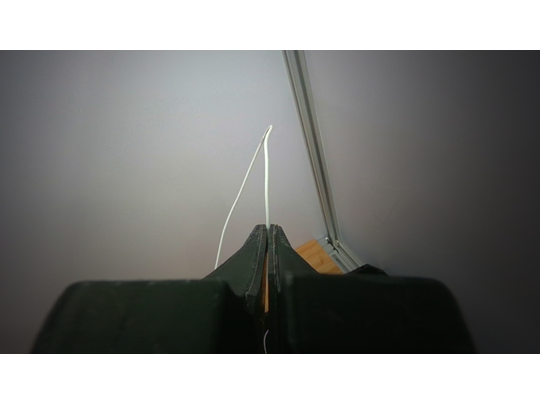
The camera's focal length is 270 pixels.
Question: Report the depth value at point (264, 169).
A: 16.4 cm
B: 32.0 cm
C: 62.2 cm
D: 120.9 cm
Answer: C

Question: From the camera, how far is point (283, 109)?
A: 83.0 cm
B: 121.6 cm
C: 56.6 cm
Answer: C

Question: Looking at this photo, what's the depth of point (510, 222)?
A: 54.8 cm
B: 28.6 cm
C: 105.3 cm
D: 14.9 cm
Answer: B

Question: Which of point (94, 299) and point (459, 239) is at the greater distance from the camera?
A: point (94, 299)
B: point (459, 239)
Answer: B

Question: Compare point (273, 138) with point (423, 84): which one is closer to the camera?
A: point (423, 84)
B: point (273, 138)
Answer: A

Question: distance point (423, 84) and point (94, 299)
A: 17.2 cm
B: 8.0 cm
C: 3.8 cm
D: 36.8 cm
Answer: D

